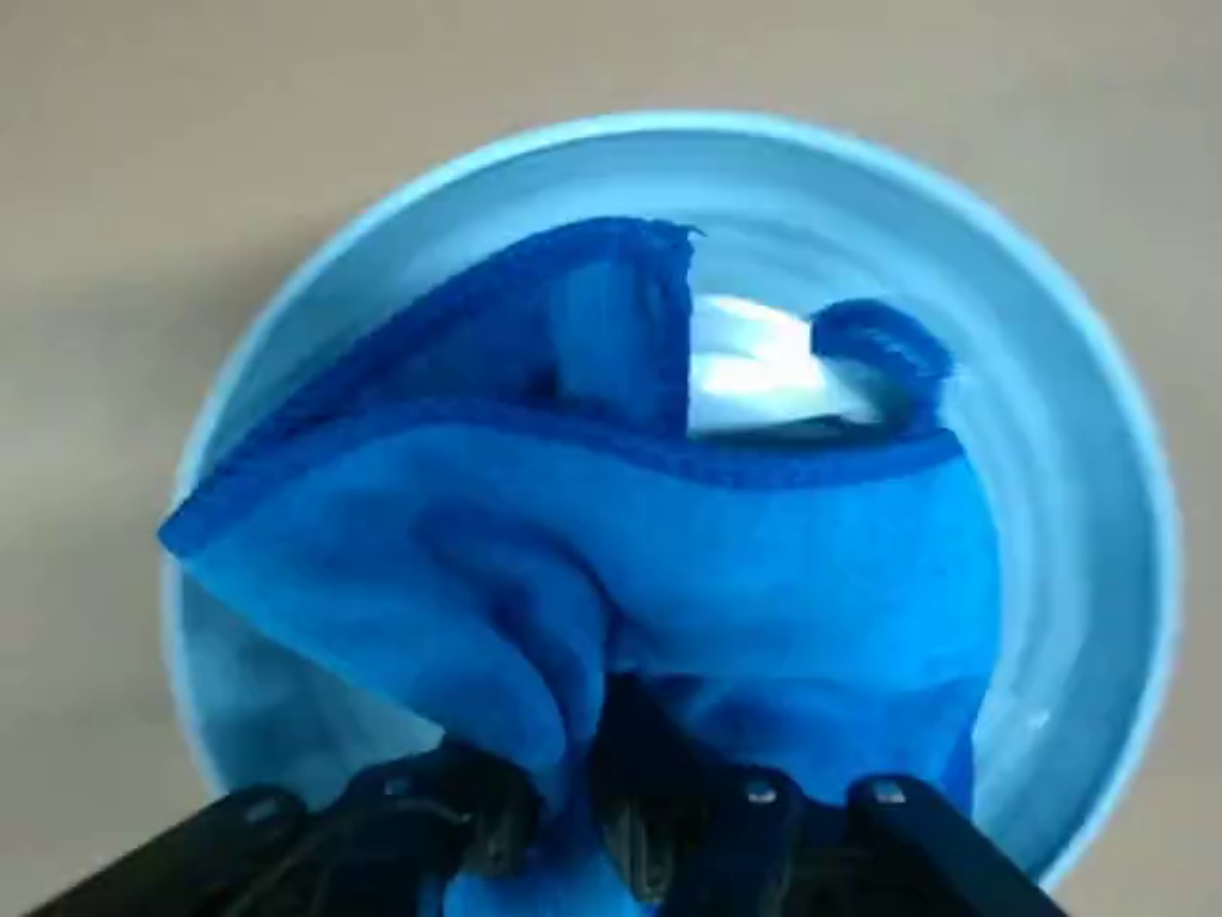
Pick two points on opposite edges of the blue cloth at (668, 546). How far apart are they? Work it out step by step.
Physical size ≈ 12.8 cm
Edge pixels: (312, 659), (961, 455)
Size in the image = √((961 − 312)² + (659 − 455)²) = 680 px
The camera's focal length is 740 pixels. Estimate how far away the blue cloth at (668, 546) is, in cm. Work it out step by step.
Distance = focal length × physical size ÷ size in the image = 740 × 12.8 ÷ 680 = 13.9 cm
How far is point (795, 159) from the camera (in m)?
0.130
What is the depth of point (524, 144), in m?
0.123
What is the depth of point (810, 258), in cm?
14.6
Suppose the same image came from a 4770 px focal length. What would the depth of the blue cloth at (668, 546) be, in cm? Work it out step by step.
Distance = focal length × physical size ÷ size in the image = 4770 × 12.8 ÷ 680 = 89.8 cm
